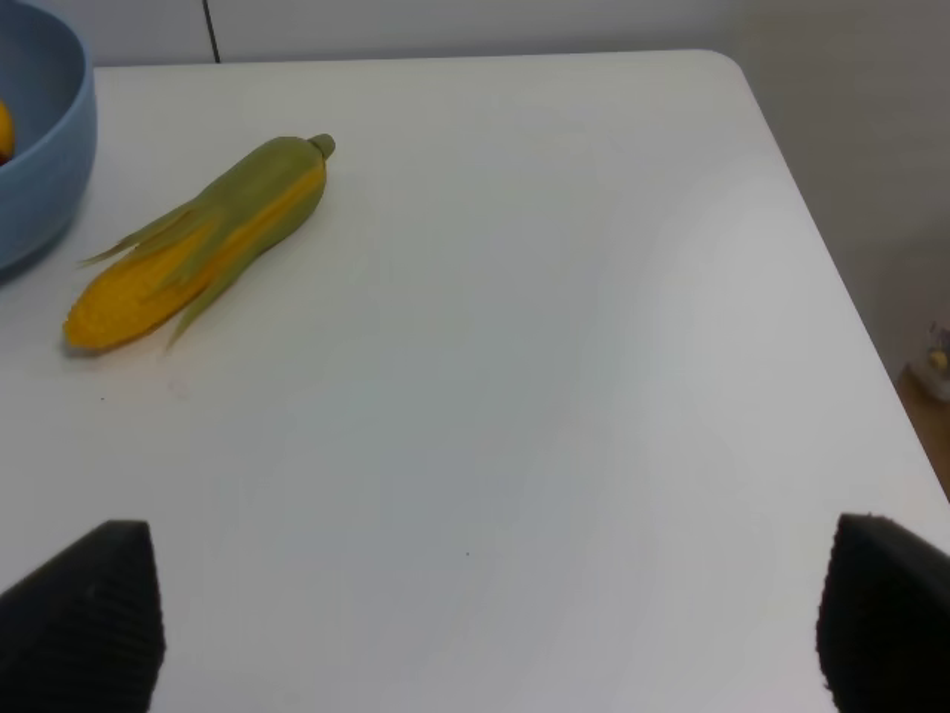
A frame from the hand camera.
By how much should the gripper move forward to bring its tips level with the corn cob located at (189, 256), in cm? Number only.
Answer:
36.8
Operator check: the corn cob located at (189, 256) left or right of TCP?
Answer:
left
